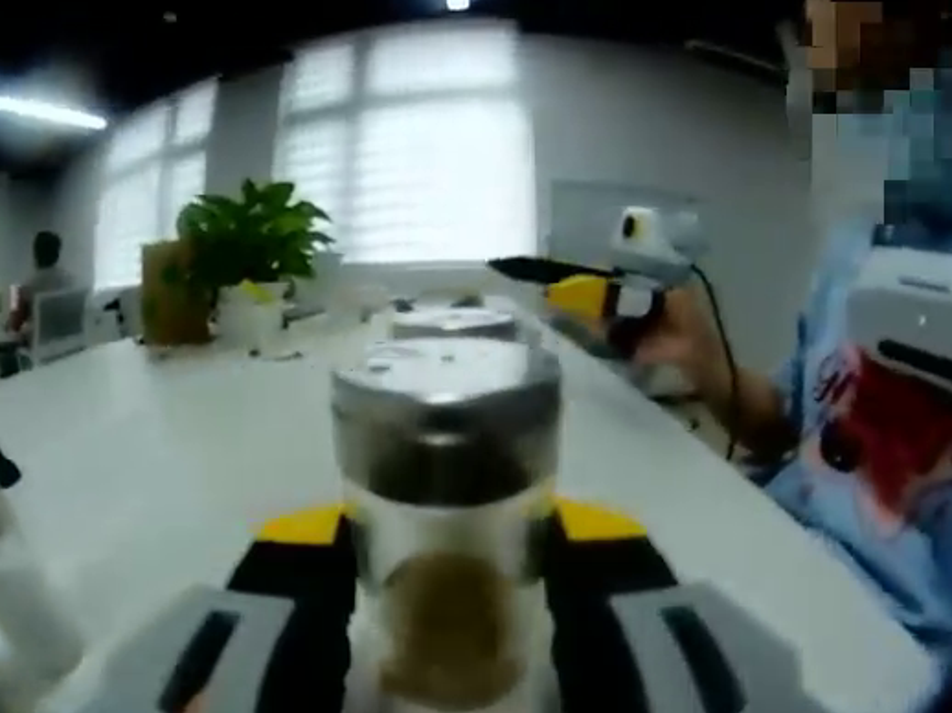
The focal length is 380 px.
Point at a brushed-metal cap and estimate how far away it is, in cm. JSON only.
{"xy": [447, 423], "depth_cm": 7.1}
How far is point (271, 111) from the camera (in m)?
2.24
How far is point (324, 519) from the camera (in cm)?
9.9
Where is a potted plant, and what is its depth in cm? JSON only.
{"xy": [254, 241], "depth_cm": 72.1}
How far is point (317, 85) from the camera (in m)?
2.19
